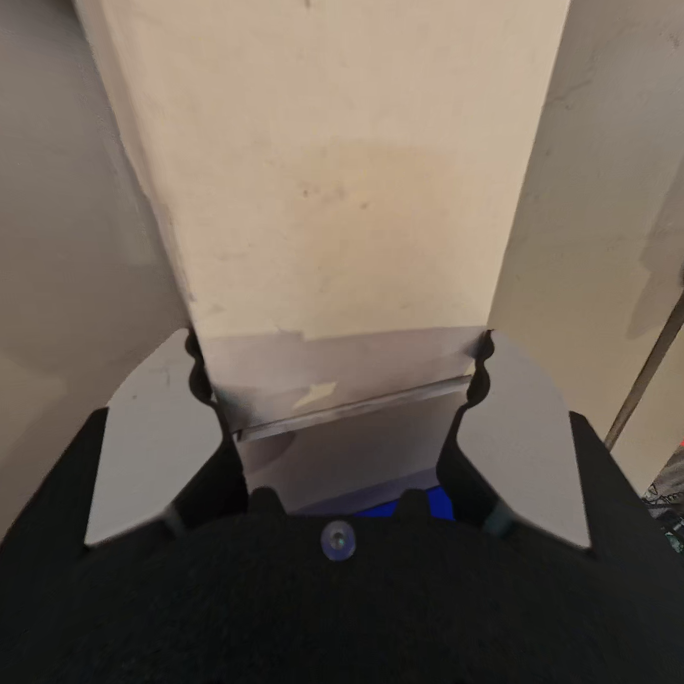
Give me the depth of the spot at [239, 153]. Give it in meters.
About 0.067 m from the camera.
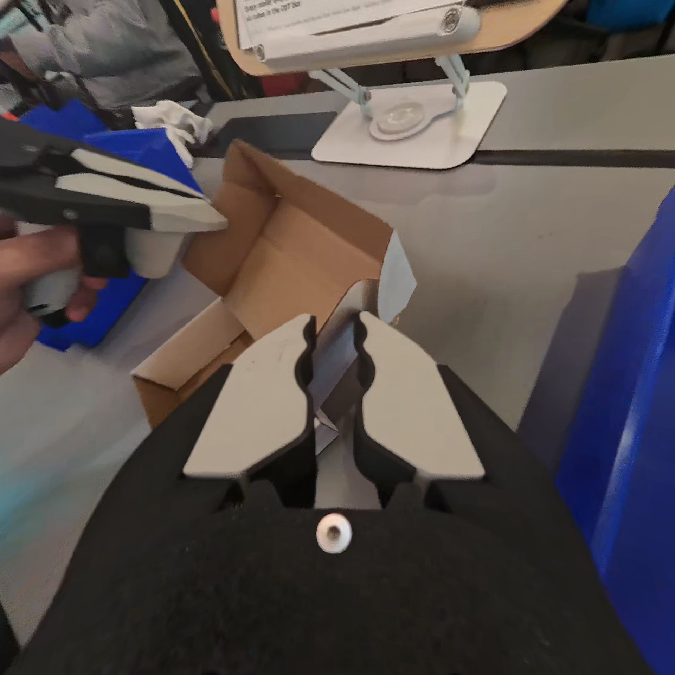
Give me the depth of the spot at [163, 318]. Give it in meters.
About 0.354 m from the camera.
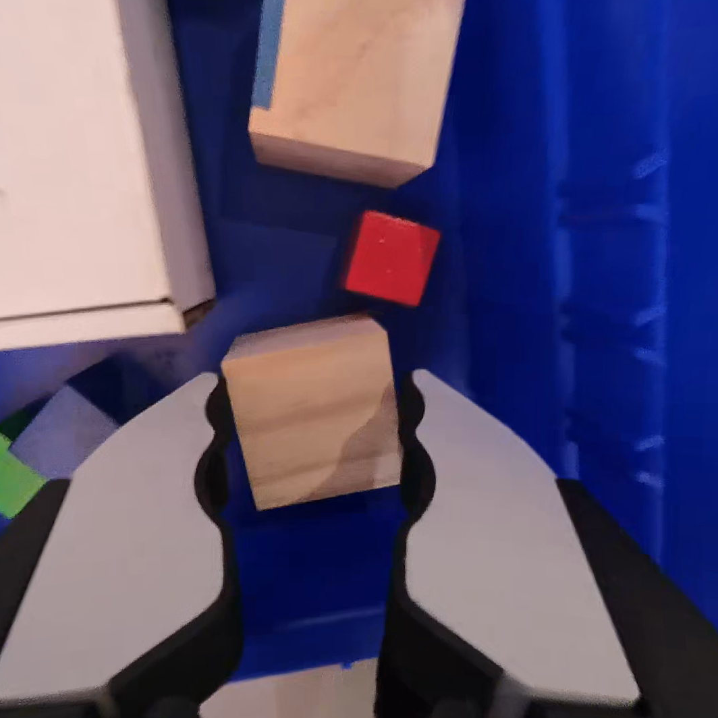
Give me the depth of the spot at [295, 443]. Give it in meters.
About 0.129 m from the camera.
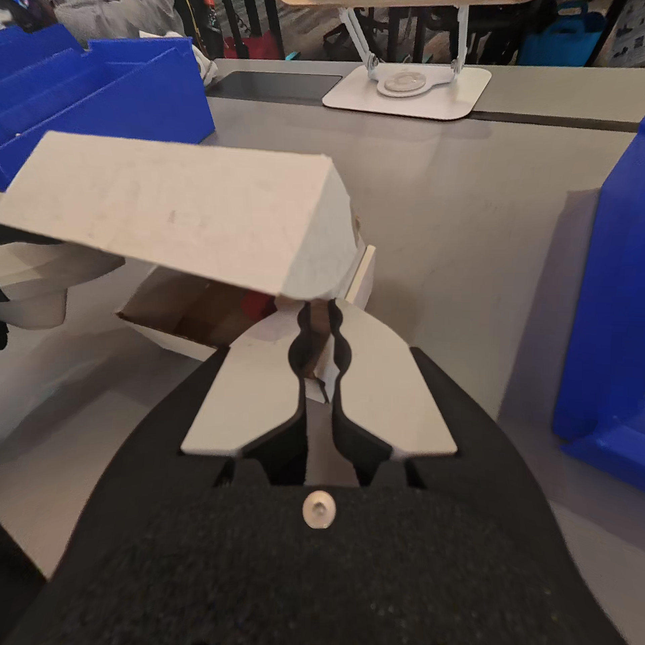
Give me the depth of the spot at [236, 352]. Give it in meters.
About 0.091 m from the camera.
